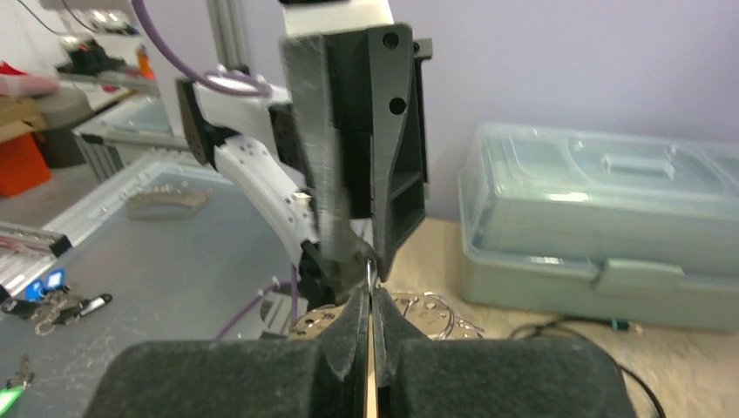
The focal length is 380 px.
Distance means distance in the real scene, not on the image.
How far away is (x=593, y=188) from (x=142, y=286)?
638mm

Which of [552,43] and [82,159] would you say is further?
[82,159]

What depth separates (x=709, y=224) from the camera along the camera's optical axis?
43.1cm

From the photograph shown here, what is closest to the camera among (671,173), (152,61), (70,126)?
(671,173)

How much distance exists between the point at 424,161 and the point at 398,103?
0.158 feet

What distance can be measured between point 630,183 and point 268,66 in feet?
1.878

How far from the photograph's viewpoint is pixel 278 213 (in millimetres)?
464

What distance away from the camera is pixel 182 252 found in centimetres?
62.5

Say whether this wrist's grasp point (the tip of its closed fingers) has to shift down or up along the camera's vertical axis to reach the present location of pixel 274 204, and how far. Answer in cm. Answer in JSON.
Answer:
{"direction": "up", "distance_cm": 3.8}

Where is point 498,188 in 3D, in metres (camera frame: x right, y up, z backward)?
(0.145, 0.030, -0.451)

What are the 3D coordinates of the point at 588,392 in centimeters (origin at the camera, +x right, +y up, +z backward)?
(1.8, -1.5, -3.1)

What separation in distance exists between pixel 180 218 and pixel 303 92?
2.009 ft

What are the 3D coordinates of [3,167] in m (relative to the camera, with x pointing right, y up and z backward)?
(-1.908, 0.238, -1.918)

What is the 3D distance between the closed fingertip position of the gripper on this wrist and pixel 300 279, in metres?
0.340

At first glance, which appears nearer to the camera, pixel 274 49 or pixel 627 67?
pixel 627 67

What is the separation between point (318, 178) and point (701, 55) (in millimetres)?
615

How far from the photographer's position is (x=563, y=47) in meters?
0.540

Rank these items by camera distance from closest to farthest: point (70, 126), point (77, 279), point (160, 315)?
1. point (160, 315)
2. point (77, 279)
3. point (70, 126)

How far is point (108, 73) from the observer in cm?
133.4

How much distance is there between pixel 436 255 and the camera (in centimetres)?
64.8

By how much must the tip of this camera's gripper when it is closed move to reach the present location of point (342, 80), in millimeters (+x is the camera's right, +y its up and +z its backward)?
(-14, 91, -36)

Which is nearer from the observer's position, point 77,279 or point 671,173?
point 671,173

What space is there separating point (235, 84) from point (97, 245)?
0.421 m

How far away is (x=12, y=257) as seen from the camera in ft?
1.970

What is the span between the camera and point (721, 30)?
0.489 meters

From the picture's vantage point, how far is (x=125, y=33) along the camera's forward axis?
1.208 meters

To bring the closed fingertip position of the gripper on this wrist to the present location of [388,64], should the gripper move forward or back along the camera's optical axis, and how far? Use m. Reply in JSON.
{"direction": "forward", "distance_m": 0.027}
